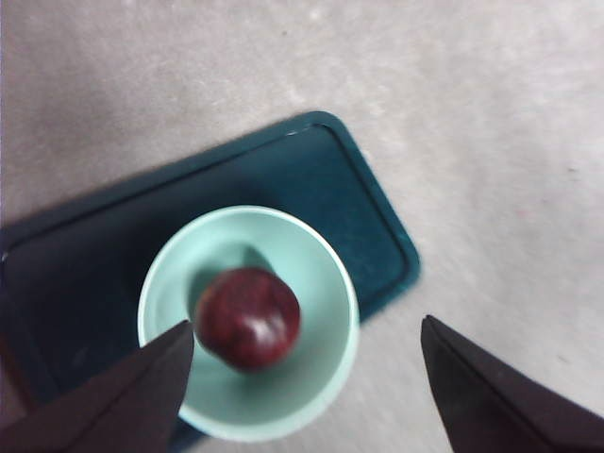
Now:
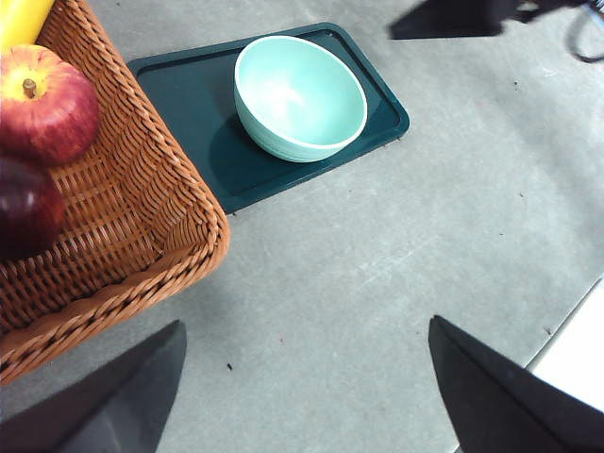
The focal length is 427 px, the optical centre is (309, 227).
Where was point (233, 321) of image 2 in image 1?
out of view
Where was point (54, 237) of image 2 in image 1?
out of view
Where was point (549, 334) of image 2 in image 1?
out of view
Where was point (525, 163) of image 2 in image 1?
[573, 303]
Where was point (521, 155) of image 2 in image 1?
[569, 290]
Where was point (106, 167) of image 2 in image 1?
out of view
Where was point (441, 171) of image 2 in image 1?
hidden
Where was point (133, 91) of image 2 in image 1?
out of view
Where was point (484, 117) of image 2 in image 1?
[526, 235]
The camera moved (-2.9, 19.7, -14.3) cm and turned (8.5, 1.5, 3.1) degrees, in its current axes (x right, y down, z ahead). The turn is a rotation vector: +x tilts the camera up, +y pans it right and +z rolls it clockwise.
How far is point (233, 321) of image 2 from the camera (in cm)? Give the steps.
Match in image 1: out of view, so can't triangulate
Estimated depth ~ 32.2 cm
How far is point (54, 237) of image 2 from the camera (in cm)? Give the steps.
Match in image 1: out of view, so can't triangulate
Estimated depth ~ 27.2 cm
